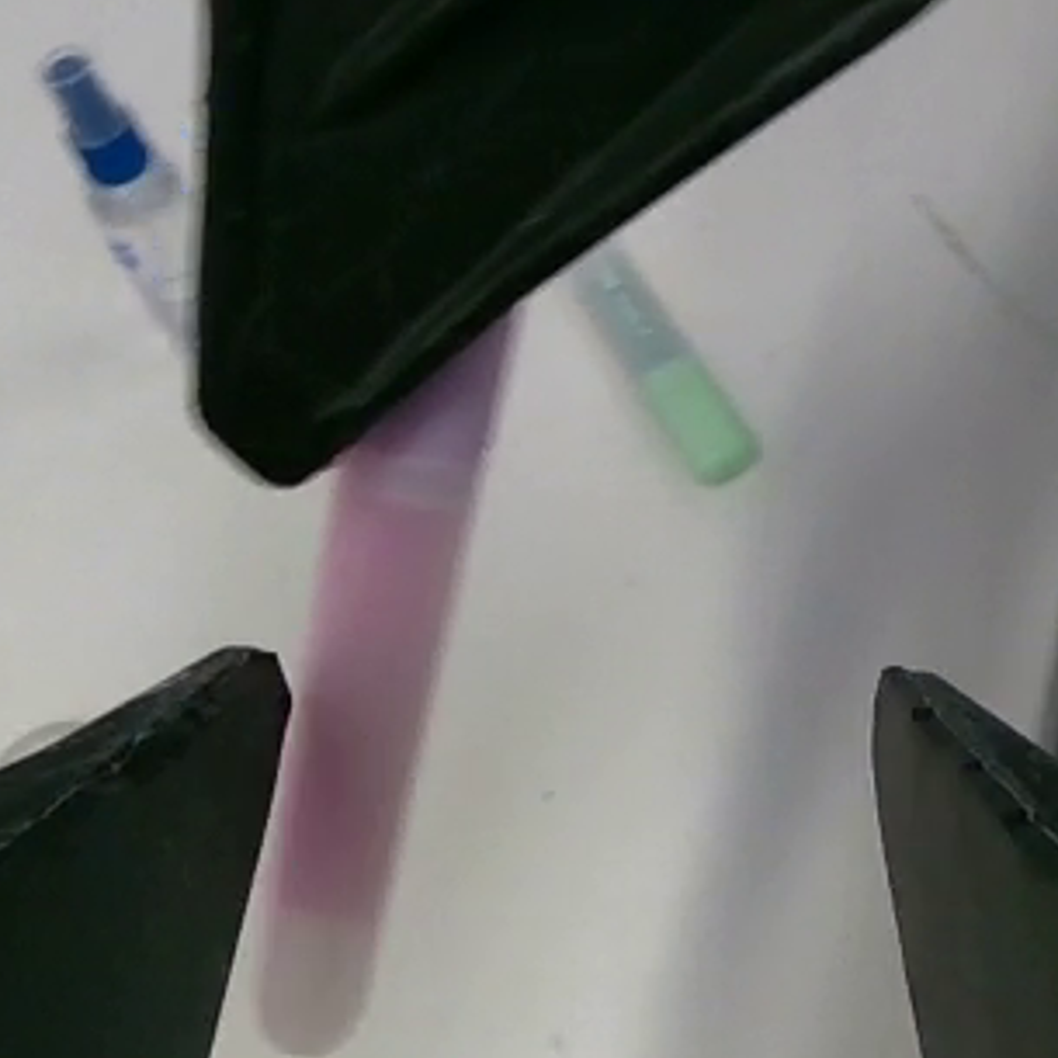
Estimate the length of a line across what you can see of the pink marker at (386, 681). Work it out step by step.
Actual size ≈ 1.4 cm
Opposite edges: (305, 663), (431, 691)
Apparent size = √((431 − 305)² + (691 − 663)²) = 129 px
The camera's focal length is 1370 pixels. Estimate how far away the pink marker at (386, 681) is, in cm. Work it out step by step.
Depth = focal length × actual size / apparent size = 1370 × 1.4 / 129 = 14.9 cm
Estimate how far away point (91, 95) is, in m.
0.407
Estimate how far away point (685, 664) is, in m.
0.438
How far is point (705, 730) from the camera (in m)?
0.427
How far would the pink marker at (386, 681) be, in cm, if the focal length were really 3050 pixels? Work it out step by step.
Depth = focal length × actual size / apparent size = 3050 × 1.4 / 129 = 33.1 cm
